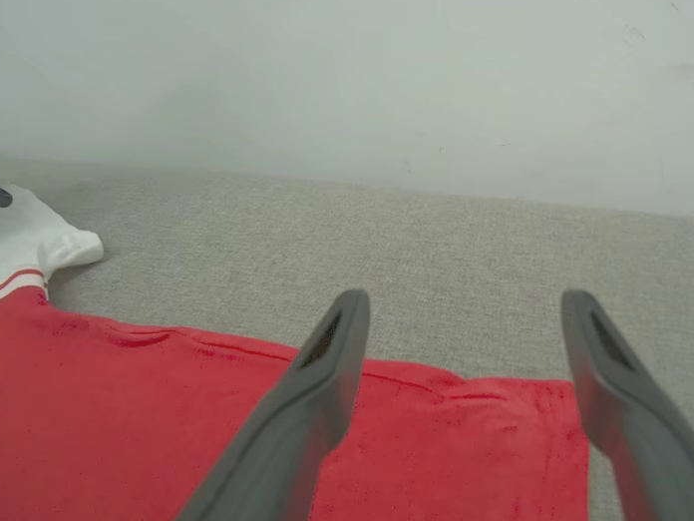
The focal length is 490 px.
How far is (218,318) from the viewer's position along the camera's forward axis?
27.6cm

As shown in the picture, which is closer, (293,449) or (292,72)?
(293,449)

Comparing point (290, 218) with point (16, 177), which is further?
point (16, 177)

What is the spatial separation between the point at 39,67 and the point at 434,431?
26.49 inches

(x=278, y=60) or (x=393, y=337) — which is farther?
(x=278, y=60)

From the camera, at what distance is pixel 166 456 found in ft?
0.693

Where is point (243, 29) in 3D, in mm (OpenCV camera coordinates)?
(-101, -232, 530)

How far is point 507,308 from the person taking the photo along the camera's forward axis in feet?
0.829

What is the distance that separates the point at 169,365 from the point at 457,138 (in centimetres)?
36.9

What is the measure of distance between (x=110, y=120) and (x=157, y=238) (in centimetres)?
38.2

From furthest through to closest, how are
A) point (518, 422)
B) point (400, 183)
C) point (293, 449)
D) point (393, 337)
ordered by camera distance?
point (400, 183), point (393, 337), point (518, 422), point (293, 449)

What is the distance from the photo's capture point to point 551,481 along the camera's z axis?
0.172 metres

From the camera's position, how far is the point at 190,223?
36.7cm

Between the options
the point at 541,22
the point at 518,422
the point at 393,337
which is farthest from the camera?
the point at 541,22

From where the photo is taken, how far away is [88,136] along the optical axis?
0.694 metres

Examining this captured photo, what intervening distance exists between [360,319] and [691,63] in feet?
1.481

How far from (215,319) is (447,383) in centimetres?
12.9

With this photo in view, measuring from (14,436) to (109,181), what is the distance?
268 millimetres

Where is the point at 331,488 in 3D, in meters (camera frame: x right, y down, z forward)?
(-0.006, 0.086, 0.187)

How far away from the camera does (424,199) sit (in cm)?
38.2

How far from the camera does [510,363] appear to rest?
222 millimetres

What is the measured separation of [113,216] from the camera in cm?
39.0

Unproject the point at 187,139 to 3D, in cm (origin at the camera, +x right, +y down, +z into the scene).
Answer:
(-18.4, -14.4, 63.7)
